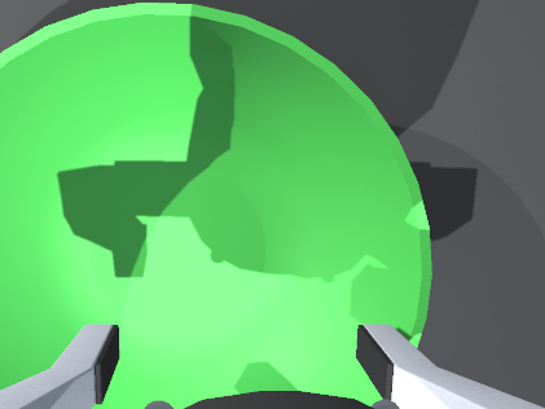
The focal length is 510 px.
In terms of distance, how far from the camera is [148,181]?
18.6 centimetres

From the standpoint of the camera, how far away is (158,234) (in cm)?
18.9

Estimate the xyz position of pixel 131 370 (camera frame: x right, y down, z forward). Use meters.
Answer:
(-0.054, 0.064, 0.191)

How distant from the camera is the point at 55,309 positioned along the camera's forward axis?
18.4 centimetres

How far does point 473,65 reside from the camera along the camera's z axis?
0.637 feet

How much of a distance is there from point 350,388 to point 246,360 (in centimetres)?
4.2

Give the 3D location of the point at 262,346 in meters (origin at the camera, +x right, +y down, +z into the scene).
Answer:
(-0.004, 0.054, 0.195)

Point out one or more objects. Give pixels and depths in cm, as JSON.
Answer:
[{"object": "bowl", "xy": [159, 220], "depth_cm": 18.8}]

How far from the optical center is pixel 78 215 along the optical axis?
185mm

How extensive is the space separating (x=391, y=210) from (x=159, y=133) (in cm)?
8.4

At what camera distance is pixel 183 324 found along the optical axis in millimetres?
196

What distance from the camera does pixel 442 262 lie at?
20.5cm

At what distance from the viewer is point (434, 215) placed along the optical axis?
202mm
